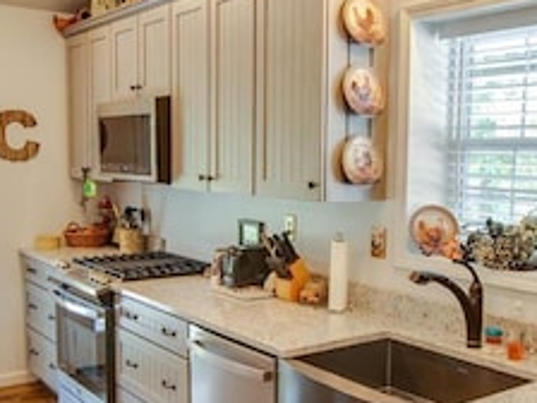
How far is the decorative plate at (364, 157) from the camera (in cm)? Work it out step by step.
Edge pixels: (361, 135), (361, 185)
Actual size ≈ 19.4 cm
Size in pixels = 185 - 135 = 50 px
Focal length ≈ 740 px
Distance from the camera = focal length × actual size / size in pixels = 740 × 19.4 / 50 = 287.1 cm
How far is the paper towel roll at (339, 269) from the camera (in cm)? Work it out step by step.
Edge pixels: (340, 236), (338, 312)
Actual size ≈ 31.4 cm
Size in pixels = √((340 - 338)² + (312 - 236)²) = 76 px
Distance from the camera = focal length × actual size / size in pixels = 740 × 31.4 / 76 = 305.7 cm
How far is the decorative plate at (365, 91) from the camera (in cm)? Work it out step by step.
Edge pixels: (362, 65), (362, 116)
Actual size ≈ 19.7 cm
Size in pixels = 116 - 65 = 51 px
Distance from the camera = focal length × actual size / size in pixels = 740 × 19.7 / 51 = 285.8 cm
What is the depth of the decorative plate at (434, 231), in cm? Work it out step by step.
Edge pixels: (434, 204), (434, 255)
Actual size ≈ 19.7 cm
Size in pixels = 255 - 204 = 51 px
Distance from the camera = focal length × actual size / size in pixels = 740 × 19.7 / 51 = 285.8 cm
